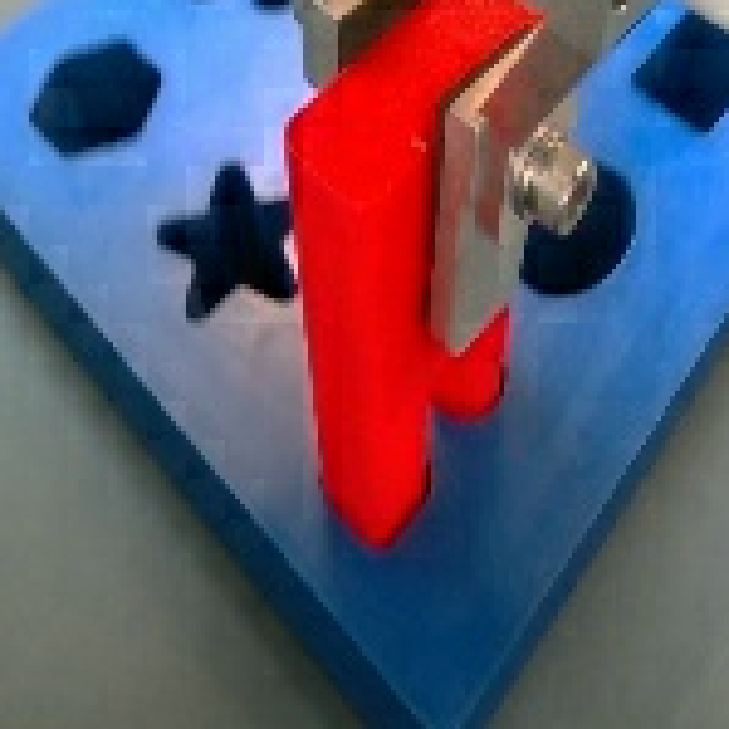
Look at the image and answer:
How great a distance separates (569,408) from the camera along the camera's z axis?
0.642 feet

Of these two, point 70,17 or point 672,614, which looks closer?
point 672,614

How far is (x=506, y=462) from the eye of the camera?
0.19m

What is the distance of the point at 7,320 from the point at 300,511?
5.87 inches

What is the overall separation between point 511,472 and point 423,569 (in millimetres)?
29

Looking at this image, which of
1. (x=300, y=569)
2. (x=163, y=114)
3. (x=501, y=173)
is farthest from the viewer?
(x=163, y=114)

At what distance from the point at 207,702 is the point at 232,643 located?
0.046 feet

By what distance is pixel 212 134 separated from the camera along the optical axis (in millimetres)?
242

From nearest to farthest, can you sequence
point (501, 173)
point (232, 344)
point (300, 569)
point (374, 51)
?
point (501, 173), point (374, 51), point (300, 569), point (232, 344)

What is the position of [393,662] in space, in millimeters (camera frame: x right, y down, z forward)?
(7, 50, 168)

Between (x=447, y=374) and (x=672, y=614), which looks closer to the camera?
(x=447, y=374)

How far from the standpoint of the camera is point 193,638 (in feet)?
0.73

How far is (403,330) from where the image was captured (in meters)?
0.14

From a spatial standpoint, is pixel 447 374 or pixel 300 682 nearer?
pixel 447 374

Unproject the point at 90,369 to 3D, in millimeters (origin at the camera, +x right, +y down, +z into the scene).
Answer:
(-91, 1, 254)

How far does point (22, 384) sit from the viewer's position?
0.861 feet

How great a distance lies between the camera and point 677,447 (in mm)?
245

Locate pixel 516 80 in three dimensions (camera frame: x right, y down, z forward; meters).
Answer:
(0.022, -0.030, 0.110)

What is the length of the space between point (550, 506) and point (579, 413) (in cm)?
2.2

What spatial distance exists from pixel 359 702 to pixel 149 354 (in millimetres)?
89

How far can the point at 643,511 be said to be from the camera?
23.6cm

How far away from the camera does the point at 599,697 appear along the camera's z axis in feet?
0.69

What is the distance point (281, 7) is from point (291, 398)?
13.5cm
